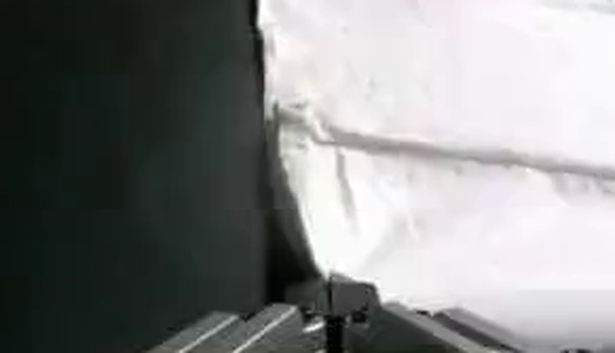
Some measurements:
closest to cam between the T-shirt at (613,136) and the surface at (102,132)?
Closer: the surface at (102,132)
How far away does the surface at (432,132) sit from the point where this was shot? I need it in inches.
About 12.6 inches.
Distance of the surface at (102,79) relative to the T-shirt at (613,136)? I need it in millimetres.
248 millimetres
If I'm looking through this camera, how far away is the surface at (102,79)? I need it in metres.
Looks like 0.316 metres.
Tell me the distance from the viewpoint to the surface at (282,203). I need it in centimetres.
26.9 centimetres or so.
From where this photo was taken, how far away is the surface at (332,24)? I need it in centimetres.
It's 39.8 centimetres away.
